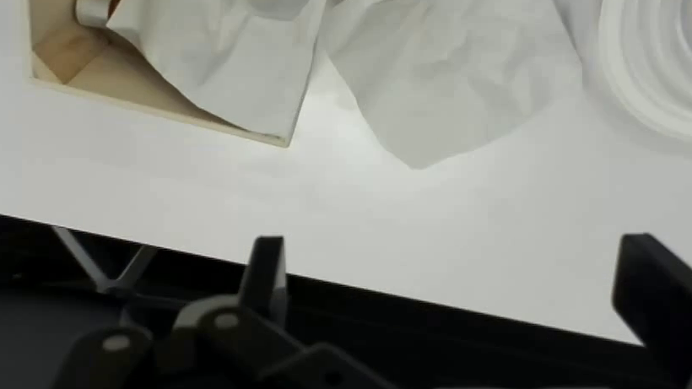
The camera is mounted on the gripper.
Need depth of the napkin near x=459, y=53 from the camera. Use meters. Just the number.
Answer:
0.336
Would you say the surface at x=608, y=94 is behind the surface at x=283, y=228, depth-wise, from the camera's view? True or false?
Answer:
False.
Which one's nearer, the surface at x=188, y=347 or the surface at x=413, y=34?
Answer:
surface at x=188, y=347
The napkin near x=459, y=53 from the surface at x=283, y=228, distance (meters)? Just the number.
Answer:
0.164
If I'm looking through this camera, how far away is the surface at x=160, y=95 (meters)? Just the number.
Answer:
0.311
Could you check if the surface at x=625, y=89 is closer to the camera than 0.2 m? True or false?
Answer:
False.
